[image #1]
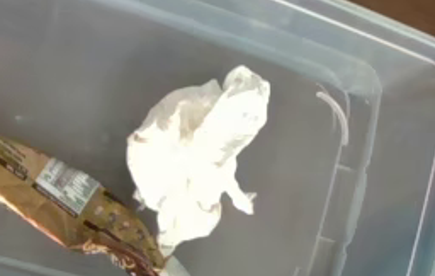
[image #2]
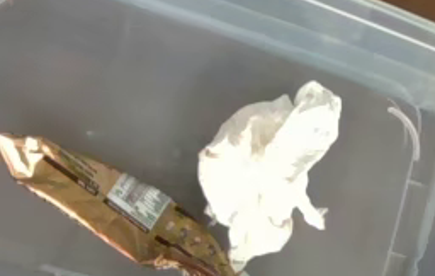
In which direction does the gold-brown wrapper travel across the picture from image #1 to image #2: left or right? right
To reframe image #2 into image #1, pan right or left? right
